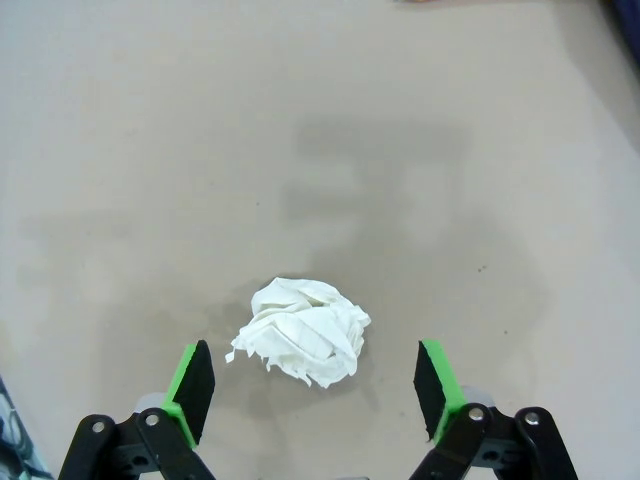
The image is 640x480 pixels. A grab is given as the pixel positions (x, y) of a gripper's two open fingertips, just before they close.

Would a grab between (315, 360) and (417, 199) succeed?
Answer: No

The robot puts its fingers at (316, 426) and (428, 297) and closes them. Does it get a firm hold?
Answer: No

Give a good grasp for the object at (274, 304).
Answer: [[230, 297], [383, 354]]

